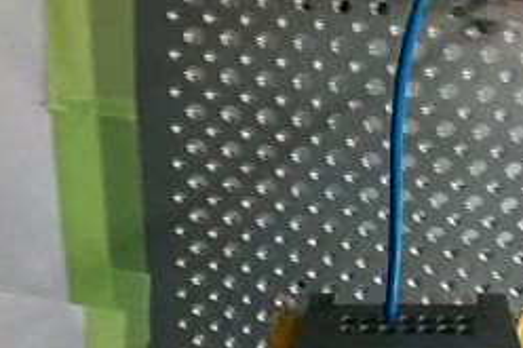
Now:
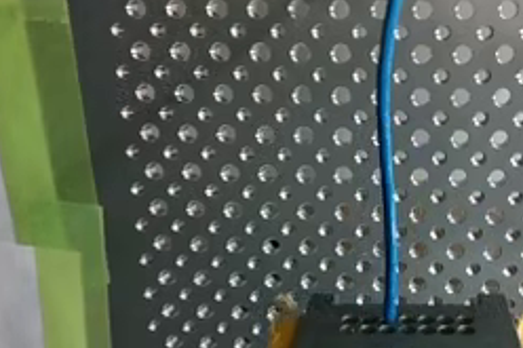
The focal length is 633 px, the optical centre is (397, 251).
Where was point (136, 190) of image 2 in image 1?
[181, 263]
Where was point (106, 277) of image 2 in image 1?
[147, 336]
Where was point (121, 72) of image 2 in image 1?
[177, 162]
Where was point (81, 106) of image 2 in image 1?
[139, 189]
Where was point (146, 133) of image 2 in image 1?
[195, 215]
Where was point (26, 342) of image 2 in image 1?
out of view
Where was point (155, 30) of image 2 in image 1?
[210, 129]
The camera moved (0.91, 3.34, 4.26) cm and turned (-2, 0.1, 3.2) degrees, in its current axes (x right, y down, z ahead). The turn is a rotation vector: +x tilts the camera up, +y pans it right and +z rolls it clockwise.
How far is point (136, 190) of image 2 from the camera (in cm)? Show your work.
Match in image 1: (181, 263)
Lens distortion: small
Without the rotation = (181, 263) rotated by (2, -0.1, -3.2) degrees = (180, 253)
Disparity in y = 253 - 190 = 63 px
Pixels from centre = 253 - 251 = 2 px
Depth = (focal length · move down - pixels from centre · move ahead) / disparity = (633 · 3.34 - 2 · 4.26) / 63 = (2114.22 - 8.52) / 63 = 2105.7 / 63 = 33.4 cm
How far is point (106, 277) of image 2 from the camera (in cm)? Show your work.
Match in image 1: (147, 336)
Lens distortion: small
Without the rotation = (147, 336) rotated by (2, -0.1, -3.2) degrees = (151, 327)
Disparity in y = 327 - 277 = 50 px
Pixels from centre = 327 - 251 = 76 px
Depth = (focal length · move down - pixels from centre · move ahead) / disparity = (633 · 3.34 - 76 · 4.26) / 50 = (2114.22 - 323.76) / 50 = 1790.46 / 50 = 35.8 cm
